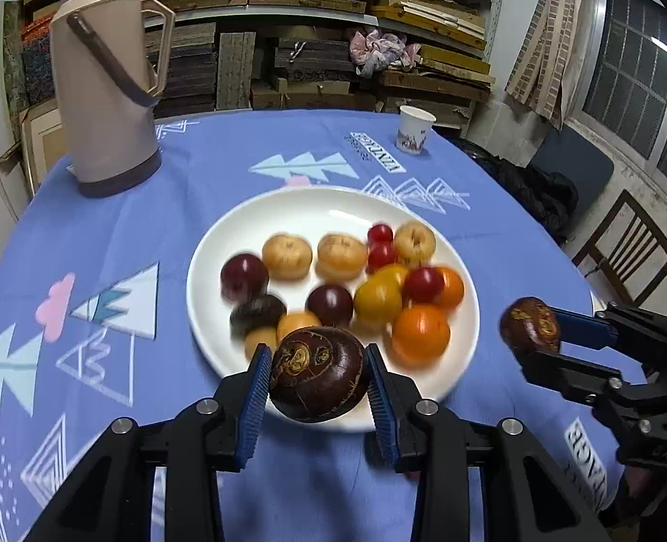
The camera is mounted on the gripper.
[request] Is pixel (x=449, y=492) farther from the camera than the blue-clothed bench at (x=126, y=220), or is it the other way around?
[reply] The blue-clothed bench at (x=126, y=220)
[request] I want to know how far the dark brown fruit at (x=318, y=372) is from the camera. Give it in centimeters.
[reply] 9.7 cm
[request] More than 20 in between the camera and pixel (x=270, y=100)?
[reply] Yes
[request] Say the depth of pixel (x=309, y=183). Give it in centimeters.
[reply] 40.4 cm
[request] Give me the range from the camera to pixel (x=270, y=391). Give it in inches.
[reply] 4.3 in
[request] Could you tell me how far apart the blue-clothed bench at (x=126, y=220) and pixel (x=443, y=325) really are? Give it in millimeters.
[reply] 377 mm
